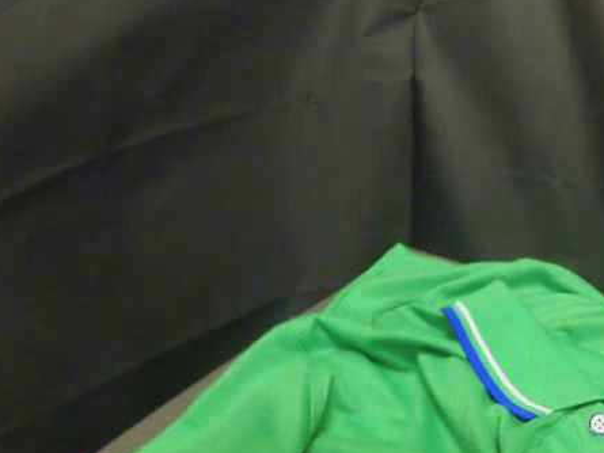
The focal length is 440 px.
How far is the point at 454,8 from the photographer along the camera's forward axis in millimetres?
687

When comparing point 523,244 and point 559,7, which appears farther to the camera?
point 523,244

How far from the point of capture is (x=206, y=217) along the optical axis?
671mm

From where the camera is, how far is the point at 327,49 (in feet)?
2.24

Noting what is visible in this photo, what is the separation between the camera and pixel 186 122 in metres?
0.62

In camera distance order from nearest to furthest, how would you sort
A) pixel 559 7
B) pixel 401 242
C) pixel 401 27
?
pixel 559 7
pixel 401 27
pixel 401 242

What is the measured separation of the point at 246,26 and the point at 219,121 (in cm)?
16.7

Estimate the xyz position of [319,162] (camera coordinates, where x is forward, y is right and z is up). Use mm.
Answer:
(730, 23, 118)

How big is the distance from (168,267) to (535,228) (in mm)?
637

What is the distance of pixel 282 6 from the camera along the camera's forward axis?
627mm

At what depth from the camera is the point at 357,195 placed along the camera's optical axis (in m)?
0.78

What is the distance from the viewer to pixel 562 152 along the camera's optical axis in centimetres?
66.0

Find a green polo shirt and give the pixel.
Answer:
(405, 436)

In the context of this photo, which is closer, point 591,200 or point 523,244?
point 591,200

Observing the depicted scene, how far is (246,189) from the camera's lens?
69.0 cm

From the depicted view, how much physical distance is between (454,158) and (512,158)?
106 mm

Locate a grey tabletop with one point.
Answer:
[141, 437]

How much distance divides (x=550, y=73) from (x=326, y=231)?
48.6 centimetres

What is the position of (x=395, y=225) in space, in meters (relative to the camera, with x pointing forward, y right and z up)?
(0.828, 0.176, 0.001)
